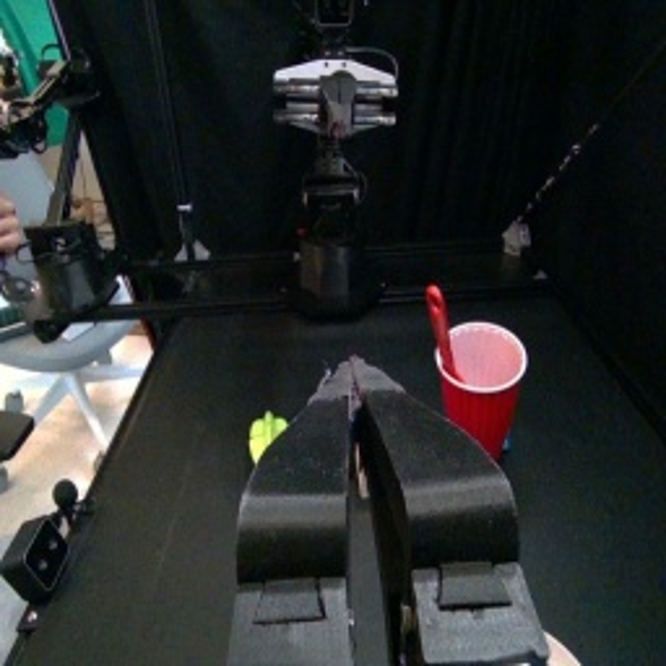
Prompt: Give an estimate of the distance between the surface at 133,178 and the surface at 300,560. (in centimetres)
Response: about 95.6 cm

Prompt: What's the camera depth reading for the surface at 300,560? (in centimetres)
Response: about 7.1 cm

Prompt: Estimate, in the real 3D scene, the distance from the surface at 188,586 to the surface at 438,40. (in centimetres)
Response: about 78.1 cm

